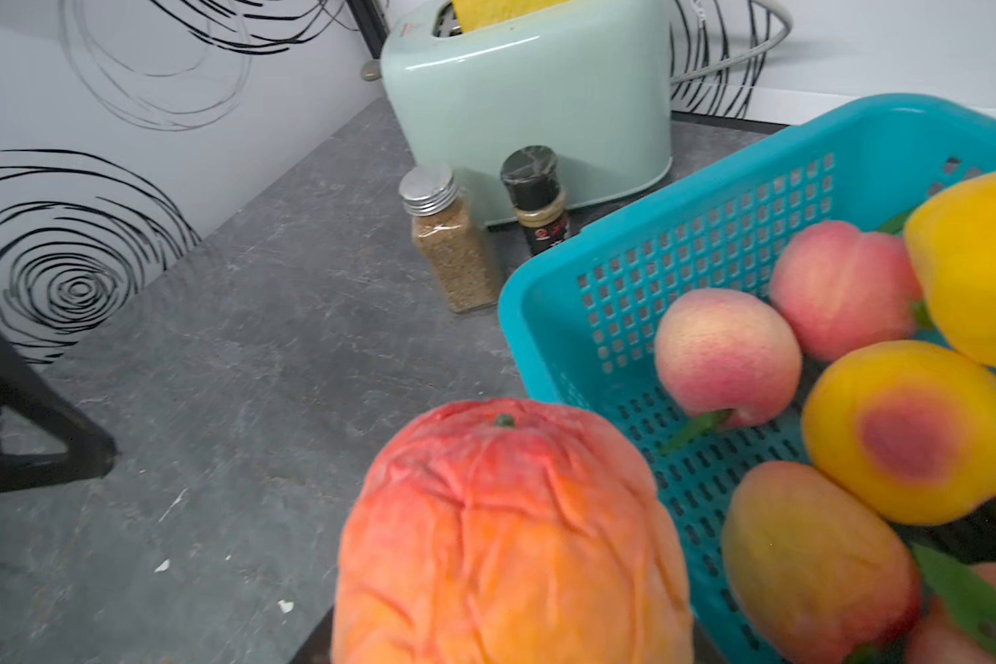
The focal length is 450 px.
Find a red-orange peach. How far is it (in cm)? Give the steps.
Pixel: (726, 346)
Edges: (712, 411), (744, 293)
Size in pixels = sqrt((744 - 712)^2 + (411 - 293)^2) = 122 px
True size ≈ 6.2 cm
Distance from the camera = focal length * true size / size in pixels = 450 * 6.2 / 122 = 22.9 cm
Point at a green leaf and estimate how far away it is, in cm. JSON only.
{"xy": [983, 613], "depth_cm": 15.5}
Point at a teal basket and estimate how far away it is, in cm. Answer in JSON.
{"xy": [854, 166], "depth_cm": 26.7}
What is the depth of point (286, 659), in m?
0.266
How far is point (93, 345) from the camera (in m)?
0.524
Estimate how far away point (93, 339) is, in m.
0.532
